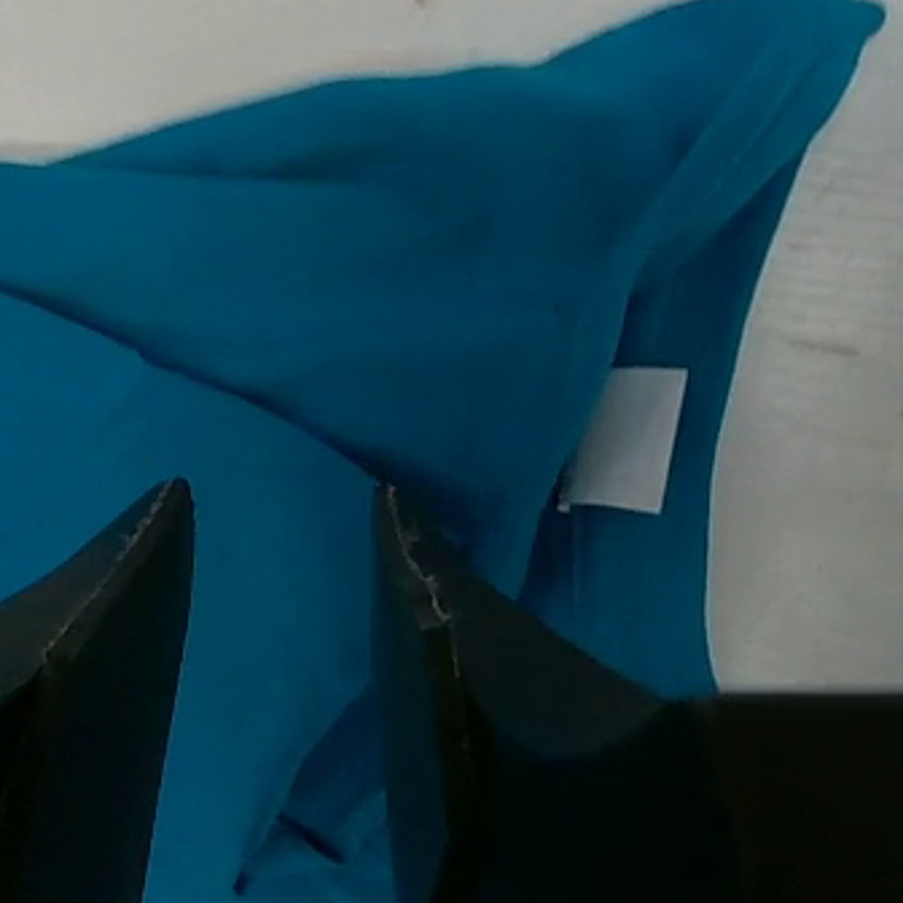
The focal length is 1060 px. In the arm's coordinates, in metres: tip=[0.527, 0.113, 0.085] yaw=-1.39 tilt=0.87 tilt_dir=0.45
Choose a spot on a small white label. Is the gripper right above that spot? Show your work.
Small white label: at (627, 442)
Spot straight below the gripper: (384, 463)
Offset right in the image ≈ 0.045 m
Offset up in the image ≈ 0.006 m
Image right, in the arm's axes = (cos(yaw), sin(yaw)) = (cos(-1.39), sin(-1.39)) = (0.180, -0.984)
Image up, in the arm's axes = (-sin(yaw), cos(yaw)) = (0.984, 0.180)
Move = offset right × image right + offset up × image up = 0.045 × (0.180, -0.984) + 0.006 × (0.984, 0.180) = (0.014, -0.043) m
Target = tip + move = (0.527, 0.113) + (0.014, -0.043) = (0.541, 0.070) m
Length of the move = √(0.014² + (-0.043)²) = 0.045 m
Lined up (within 0.02 m)? 0.045 ≥ 0.02, so no
